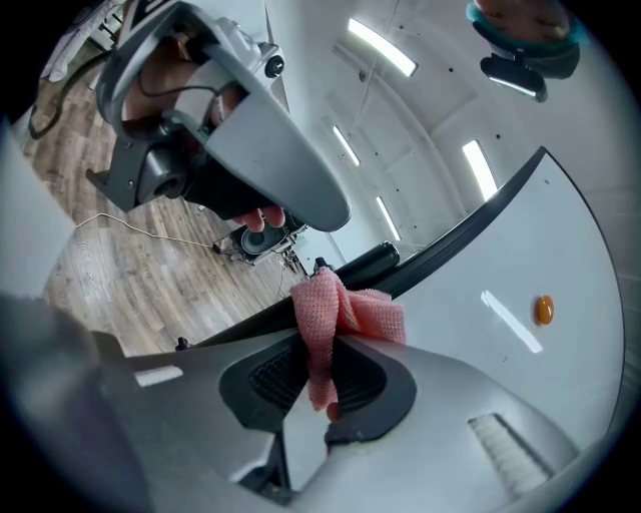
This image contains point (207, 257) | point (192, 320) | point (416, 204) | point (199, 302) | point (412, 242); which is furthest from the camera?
point (412, 242)

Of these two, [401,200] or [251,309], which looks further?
[401,200]

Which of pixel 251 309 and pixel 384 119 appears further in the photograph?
pixel 384 119

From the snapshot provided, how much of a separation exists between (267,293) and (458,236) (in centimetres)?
225.8

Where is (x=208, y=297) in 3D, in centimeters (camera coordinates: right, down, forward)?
(-95.8, 35.9, 106.8)

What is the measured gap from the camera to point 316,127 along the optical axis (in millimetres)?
3980

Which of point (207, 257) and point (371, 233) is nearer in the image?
point (207, 257)

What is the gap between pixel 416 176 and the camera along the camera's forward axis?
8.220ft

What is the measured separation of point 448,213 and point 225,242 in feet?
10.904

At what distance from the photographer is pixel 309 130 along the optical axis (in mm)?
4007

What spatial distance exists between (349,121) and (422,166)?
225.0cm

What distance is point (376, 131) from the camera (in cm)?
267.9

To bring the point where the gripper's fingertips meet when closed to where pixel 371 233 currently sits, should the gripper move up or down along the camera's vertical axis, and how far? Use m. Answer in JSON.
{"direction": "up", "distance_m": 0.695}

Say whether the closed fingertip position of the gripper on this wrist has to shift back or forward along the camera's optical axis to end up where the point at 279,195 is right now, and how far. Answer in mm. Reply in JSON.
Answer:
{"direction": "back", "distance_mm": 35}

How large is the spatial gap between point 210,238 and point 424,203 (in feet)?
12.065

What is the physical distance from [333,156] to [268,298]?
436.7 centimetres

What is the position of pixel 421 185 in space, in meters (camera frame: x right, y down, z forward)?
(1.939, -1.354, 2.519)

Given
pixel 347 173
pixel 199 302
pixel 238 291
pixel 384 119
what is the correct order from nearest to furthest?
pixel 199 302
pixel 238 291
pixel 384 119
pixel 347 173

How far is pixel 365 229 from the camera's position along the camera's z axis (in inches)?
178.90

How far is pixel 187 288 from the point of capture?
0.910 meters

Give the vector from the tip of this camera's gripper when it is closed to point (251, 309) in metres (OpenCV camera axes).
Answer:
(-0.782, 0.556, 1.429)

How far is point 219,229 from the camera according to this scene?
1688 mm

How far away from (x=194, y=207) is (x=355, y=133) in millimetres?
3960

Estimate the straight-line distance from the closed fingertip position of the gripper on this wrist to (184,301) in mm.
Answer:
1254

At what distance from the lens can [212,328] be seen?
93.9 centimetres

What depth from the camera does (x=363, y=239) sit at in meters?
4.596

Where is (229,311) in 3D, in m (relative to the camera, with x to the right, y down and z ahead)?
(-0.851, 0.519, 1.208)
